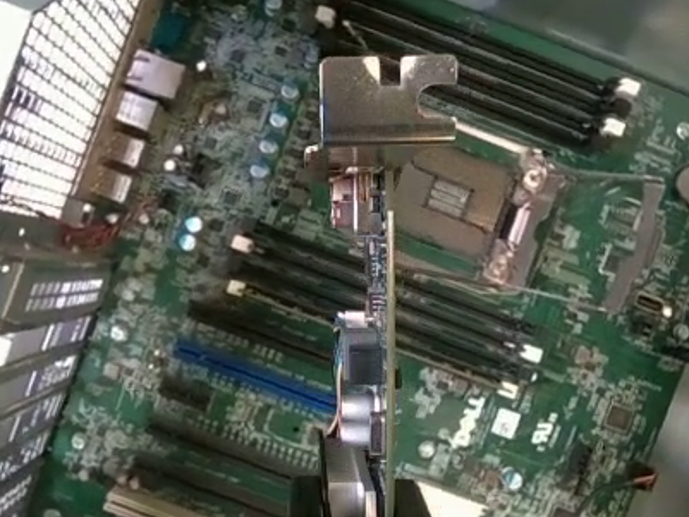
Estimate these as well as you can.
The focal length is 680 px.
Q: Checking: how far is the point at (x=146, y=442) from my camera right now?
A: 33 centimeters
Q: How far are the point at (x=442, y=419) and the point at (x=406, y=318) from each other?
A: 5 centimeters
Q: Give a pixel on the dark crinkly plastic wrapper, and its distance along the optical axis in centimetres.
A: I'd need a view that shows the dark crinkly plastic wrapper, and this one doesn't.
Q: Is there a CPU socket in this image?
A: yes
